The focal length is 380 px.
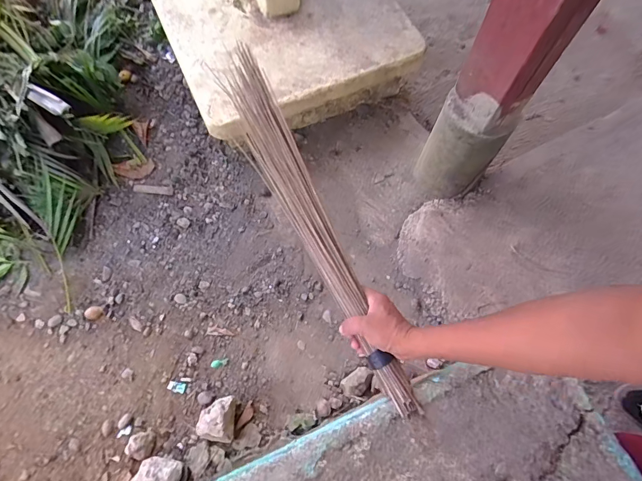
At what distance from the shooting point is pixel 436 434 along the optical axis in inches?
19.04

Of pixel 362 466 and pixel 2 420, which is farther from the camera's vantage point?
pixel 2 420

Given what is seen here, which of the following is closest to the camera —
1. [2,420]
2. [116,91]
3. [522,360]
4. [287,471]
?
[522,360]

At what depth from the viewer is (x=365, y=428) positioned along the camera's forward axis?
486 millimetres

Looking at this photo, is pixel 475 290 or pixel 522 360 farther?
pixel 475 290

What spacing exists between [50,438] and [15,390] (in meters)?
0.175

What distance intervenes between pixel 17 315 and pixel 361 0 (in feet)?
4.945

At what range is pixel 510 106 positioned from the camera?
923mm

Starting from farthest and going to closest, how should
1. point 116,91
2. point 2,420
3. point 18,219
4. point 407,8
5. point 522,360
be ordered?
point 407,8
point 116,91
point 18,219
point 2,420
point 522,360

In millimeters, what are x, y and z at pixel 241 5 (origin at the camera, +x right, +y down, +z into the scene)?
(-277, -817, 1308)

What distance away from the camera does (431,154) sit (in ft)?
3.669

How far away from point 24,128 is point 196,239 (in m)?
0.573

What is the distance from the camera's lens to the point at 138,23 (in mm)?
1527

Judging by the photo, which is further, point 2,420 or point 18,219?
point 18,219

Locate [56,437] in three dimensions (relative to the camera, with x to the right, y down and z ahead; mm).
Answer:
(-720, 538, 1025)

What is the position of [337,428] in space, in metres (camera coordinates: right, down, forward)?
(0.022, 0.244, 0.488)

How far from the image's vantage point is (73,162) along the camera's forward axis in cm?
122.0

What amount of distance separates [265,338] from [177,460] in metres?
0.383

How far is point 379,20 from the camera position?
1.305 metres

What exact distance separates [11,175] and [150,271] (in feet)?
1.541

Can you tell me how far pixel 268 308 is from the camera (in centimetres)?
117.2

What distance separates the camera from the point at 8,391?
105.7 cm

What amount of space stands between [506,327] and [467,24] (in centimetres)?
219.2
